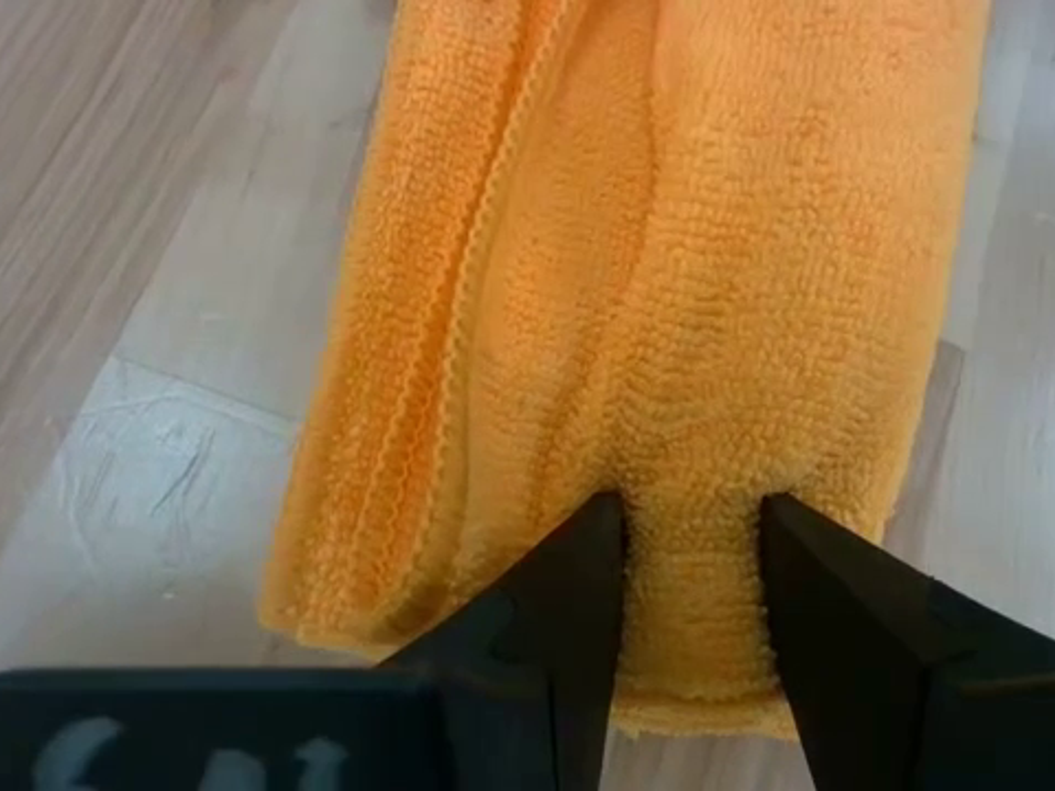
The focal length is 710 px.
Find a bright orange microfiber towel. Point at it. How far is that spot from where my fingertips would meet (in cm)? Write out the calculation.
Where the fingertips would meet: at (681, 526), depth: about 11.0 cm
Bright orange microfiber towel: at (640, 299), depth: about 10.0 cm
Ahead = object depth - fingertip depth = 10.0 - 11.0 = -1.0 cm
Right of the fingertips: about -0.7 cm
Down from the fingertips: about -3.3 cm
Total distance = sqrt(ahead^2 + right^2 + down^2) = sqrt((-1.0)^2 + (-0.7)^2 + (-3.3)^2) = 3.5 cm
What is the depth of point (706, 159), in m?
0.102
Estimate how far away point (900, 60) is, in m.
0.107
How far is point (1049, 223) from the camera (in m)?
0.133
